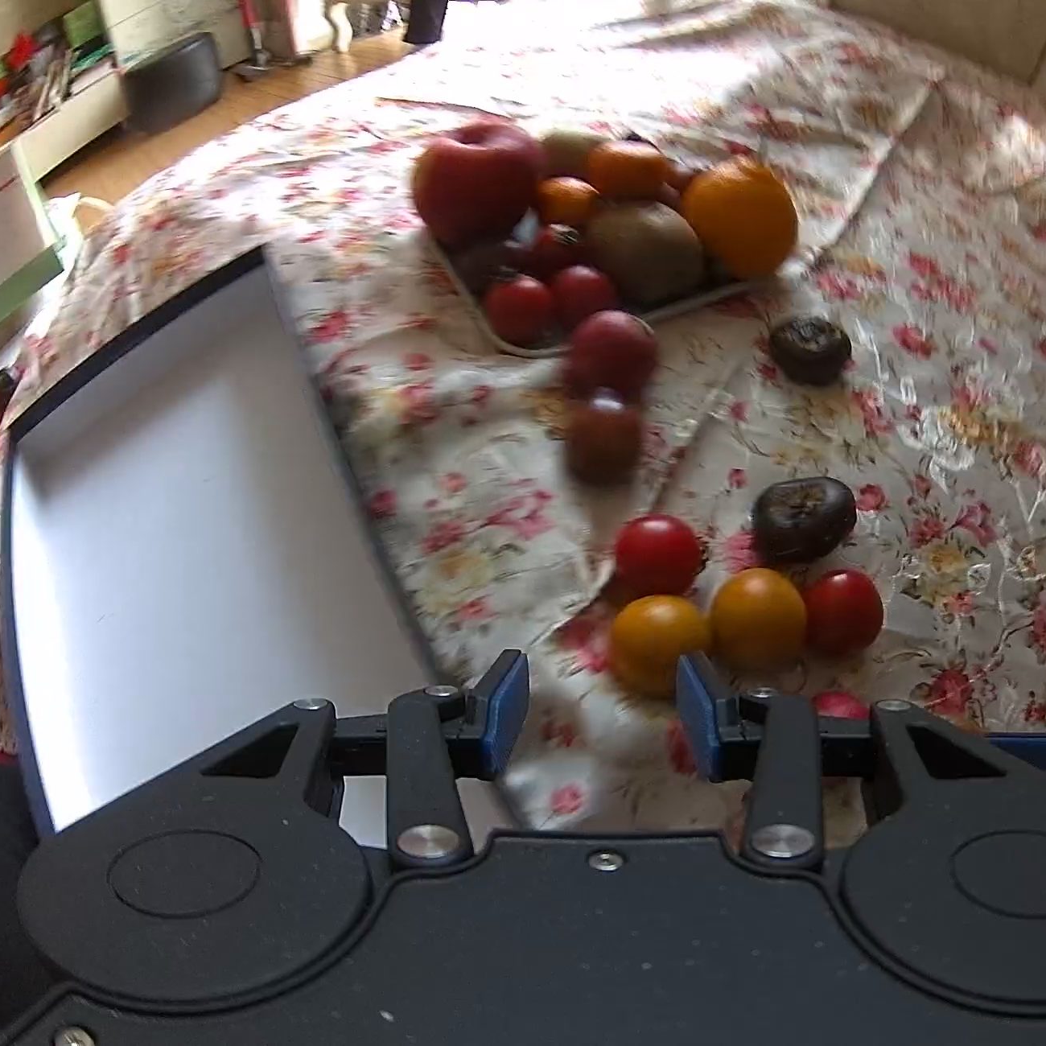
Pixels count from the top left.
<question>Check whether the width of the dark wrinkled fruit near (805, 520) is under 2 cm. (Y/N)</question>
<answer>N</answer>
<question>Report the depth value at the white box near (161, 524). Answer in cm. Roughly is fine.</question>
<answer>24 cm.</answer>
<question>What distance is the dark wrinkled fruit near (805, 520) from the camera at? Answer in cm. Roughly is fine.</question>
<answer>Estimated at 23 cm.</answer>
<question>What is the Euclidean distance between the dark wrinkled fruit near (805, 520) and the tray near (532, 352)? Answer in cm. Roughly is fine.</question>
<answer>Approximately 15 cm.</answer>
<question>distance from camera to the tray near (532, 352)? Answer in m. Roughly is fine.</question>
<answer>About 0.28 m.</answer>
